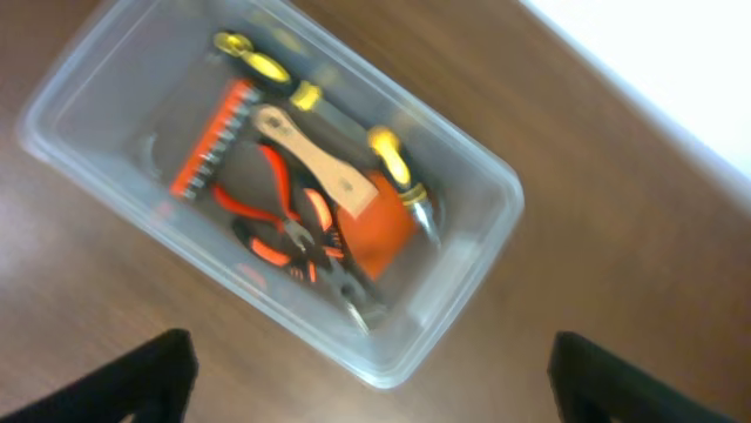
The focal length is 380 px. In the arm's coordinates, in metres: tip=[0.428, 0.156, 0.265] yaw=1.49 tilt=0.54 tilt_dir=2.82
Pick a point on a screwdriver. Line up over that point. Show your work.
Screwdriver: at (384, 142)
Going straight down, the gripper lands at: (333, 274)
Error right in the picture ~ 0.042 m
Error up in the picture ~ 0.117 m
Picture right, in the arm's axes = (cos(yaw), sin(yaw)) = (cos(1.49), sin(1.49)) = (0.081, 0.997)
Picture up, in the arm's axes = (-sin(yaw), cos(yaw)) = (-0.997, 0.081)
Move = error right * picture right + error up * picture up = 0.042 * (0.081, 0.997) + 0.117 * (-0.997, 0.081) = (-0.113, 0.051) m
New position = tip + move = (0.428, 0.156) + (-0.113, 0.051) = (0.315, 0.207) m
Distance to move = sqrt((-0.113)**2 + 0.051**2) = 0.124 m
Lined up already (within 0.02 m)? 0.124 >= 0.02, so no
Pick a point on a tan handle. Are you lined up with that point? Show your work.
Tan handle: at (350, 189)
Going straight down, the gripper lands at: (333, 274)
Error right in the picture ~ 0.015 m
Error up in the picture ~ 0.078 m
Picture right, in the arm's axes = (cos(yaw), sin(yaw)) = (cos(1.49), sin(1.49)) = (0.081, 0.997)
Picture up, in the arm's axes = (-sin(yaw), cos(yaw)) = (-0.997, 0.081)
Move = error right * picture right + error up * picture up = 0.015 * (0.081, 0.997) + 0.078 * (-0.997, 0.081) = (-0.077, 0.021) m
New position = tip + move = (0.428, 0.156) + (-0.077, 0.021) = (0.351, 0.177) m
Distance to move = sqrt((-0.077)**2 + 0.021**2) = 0.080 m
Lined up (within 0.02 m)? 0.080 >= 0.02, so no
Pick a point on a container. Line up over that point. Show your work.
Container: at (89, 127)
Going straight down, the gripper lands at: (333, 274)
Error right in the picture ~ -0.205 m
Error up in the picture ~ 0.124 m
Picture right, in the arm's axes = (cos(yaw), sin(yaw)) = (cos(1.49), sin(1.49)) = (0.081, 0.997)
Picture up, in the arm's axes = (-sin(yaw), cos(yaw)) = (-0.997, 0.081)
Move = error right * picture right + error up * picture up = -0.205 * (0.081, 0.997) + 0.124 * (-0.997, 0.081) = (-0.140, -0.194) m
New position = tip + move = (0.428, 0.156) + (-0.140, -0.194) = (0.288, -0.038) m
Distance to move = sqrt((-0.140)**2 + (-0.194)**2) = 0.239 m
Lined up already (within 0.02 m)? 0.239 >= 0.02, so no
